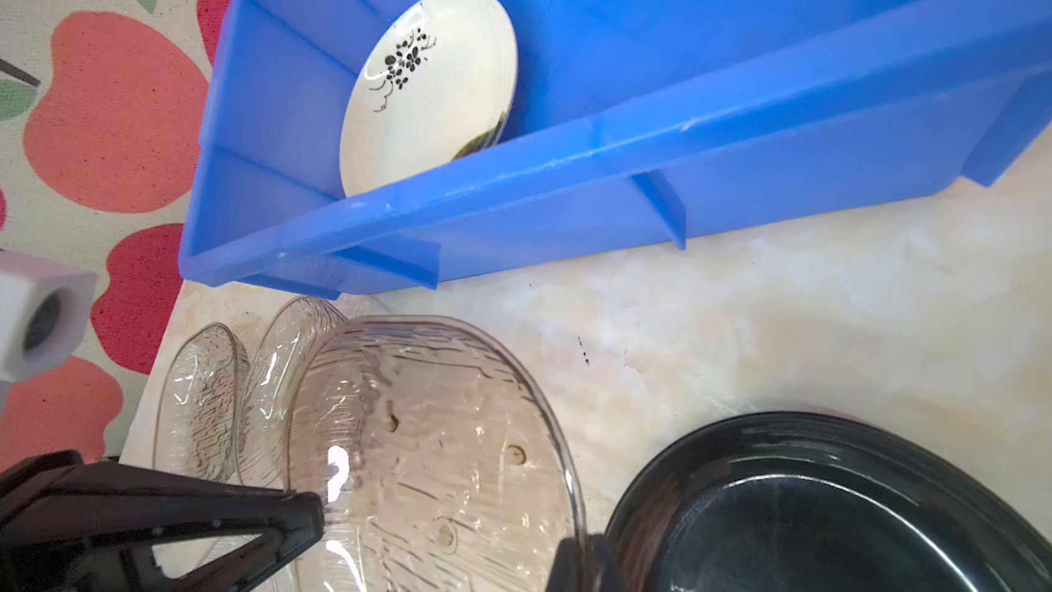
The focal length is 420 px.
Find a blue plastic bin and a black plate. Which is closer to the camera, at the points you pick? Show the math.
Blue plastic bin: pixel (726, 97), depth ≈ 9.1 cm
Black plate: pixel (837, 577), depth ≈ 14.0 cm
Depths: 9.1 < 14.0
Closer to the camera: blue plastic bin
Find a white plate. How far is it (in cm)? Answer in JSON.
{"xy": [433, 92], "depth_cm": 28.2}
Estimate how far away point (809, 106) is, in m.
0.086
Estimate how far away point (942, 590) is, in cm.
12.4
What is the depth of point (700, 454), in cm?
15.8
